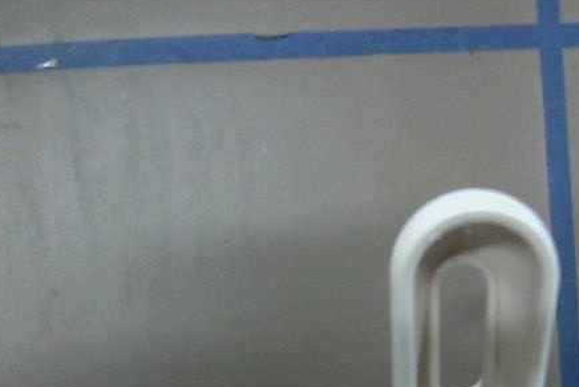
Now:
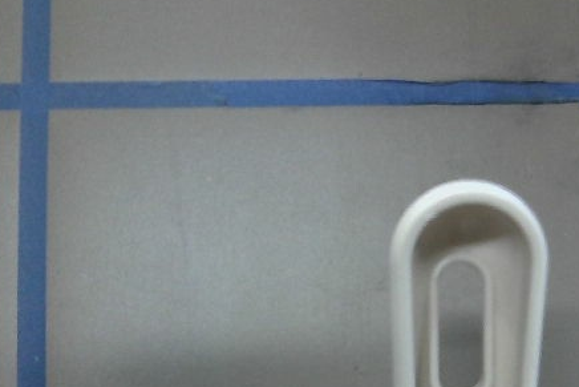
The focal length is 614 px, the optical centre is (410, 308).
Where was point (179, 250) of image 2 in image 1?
out of view
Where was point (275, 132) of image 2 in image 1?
out of view
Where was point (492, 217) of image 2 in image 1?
moved
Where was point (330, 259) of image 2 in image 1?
out of view
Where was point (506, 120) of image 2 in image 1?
out of view
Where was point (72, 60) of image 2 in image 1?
out of view
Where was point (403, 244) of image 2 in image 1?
moved
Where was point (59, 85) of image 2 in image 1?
out of view
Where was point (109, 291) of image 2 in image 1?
out of view
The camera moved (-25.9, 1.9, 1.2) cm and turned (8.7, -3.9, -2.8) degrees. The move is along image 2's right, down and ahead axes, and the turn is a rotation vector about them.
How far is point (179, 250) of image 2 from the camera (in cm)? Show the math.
Match in image 1: out of view, so can't triangulate
Depth by eye ≈ 22.6 cm
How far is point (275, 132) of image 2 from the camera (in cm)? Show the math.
Match in image 1: out of view, so can't triangulate
Depth by eye ≈ 23.2 cm
